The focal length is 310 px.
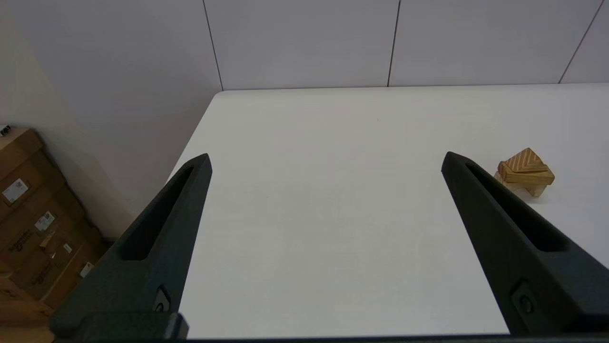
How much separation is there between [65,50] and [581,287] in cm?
93.4

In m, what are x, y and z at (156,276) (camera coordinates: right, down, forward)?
(-0.036, 0.024, 0.073)

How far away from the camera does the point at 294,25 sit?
25.56 inches

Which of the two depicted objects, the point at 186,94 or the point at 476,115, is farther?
the point at 186,94

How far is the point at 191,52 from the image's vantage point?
2.260 ft

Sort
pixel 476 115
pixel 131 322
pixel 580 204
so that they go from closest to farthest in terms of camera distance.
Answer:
1. pixel 131 322
2. pixel 580 204
3. pixel 476 115

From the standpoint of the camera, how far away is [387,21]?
2.111 feet

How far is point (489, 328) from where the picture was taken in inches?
12.14

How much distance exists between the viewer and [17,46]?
0.704 m

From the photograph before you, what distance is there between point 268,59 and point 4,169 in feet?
2.471

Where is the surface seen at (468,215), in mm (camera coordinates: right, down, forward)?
(55, 14, 106)

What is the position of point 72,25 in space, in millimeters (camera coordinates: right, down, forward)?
(-513, -327, 659)

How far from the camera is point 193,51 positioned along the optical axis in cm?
68.7

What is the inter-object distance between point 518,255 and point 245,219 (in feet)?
1.237

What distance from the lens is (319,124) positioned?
613mm

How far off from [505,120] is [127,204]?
1.127 metres

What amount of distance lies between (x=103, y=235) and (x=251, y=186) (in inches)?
41.31

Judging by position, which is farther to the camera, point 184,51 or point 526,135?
point 184,51

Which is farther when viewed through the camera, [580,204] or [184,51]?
[184,51]

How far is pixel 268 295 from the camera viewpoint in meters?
0.341

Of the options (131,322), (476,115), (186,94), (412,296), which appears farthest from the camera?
(186,94)

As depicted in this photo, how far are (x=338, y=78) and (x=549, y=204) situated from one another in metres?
0.480

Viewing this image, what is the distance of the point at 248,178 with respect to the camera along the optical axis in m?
0.492
